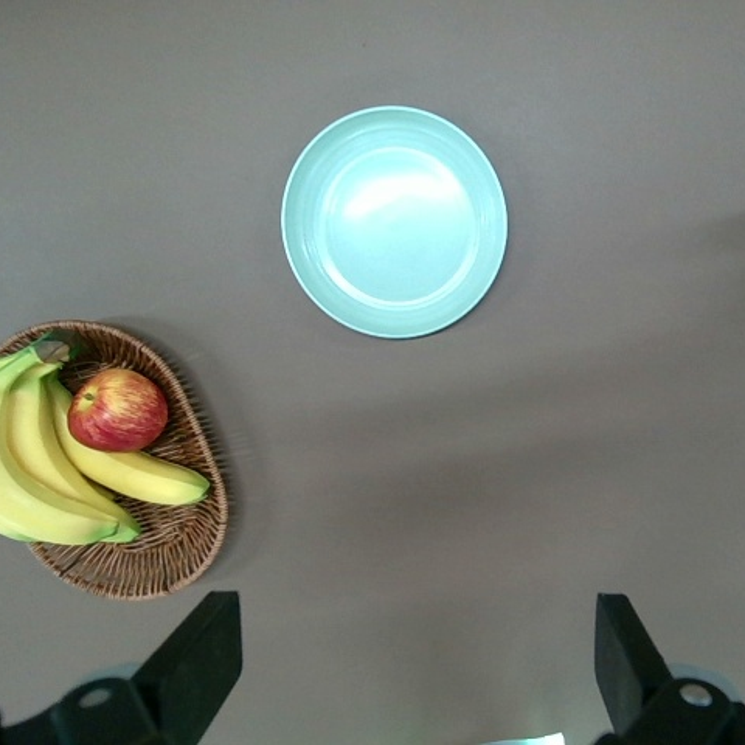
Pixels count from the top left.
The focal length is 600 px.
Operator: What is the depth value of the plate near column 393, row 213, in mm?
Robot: 542 mm
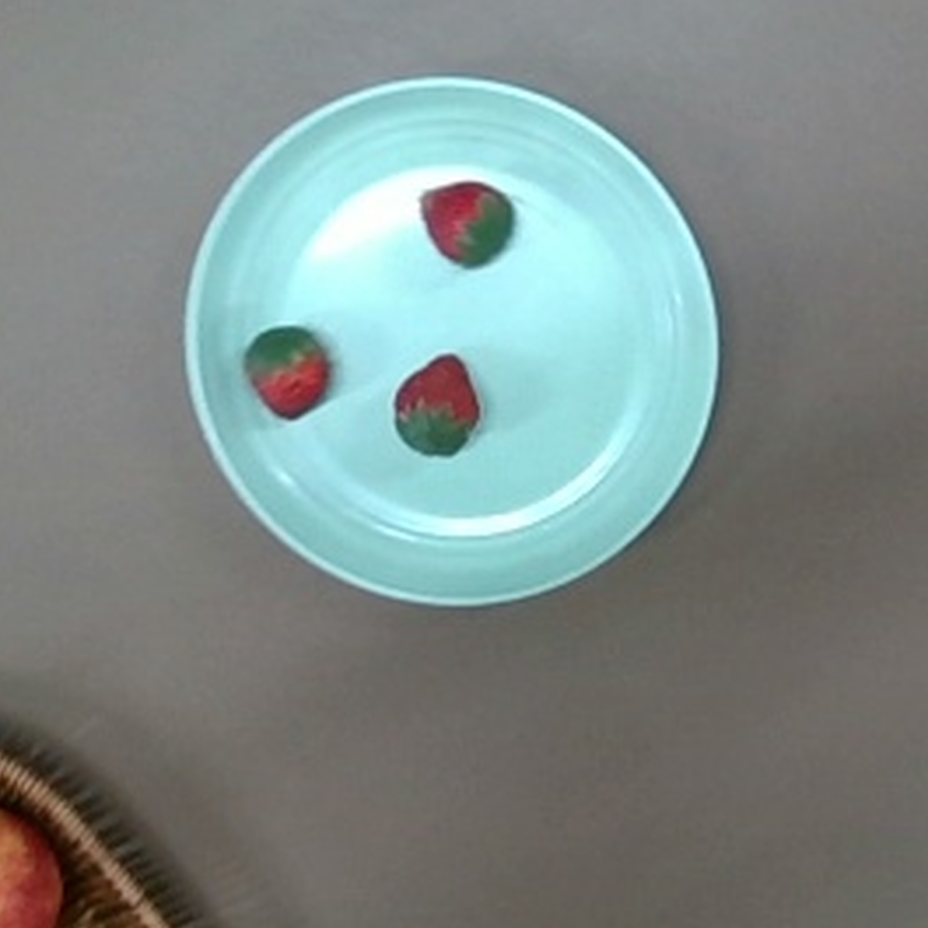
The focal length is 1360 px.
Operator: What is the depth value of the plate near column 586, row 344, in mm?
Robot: 524 mm
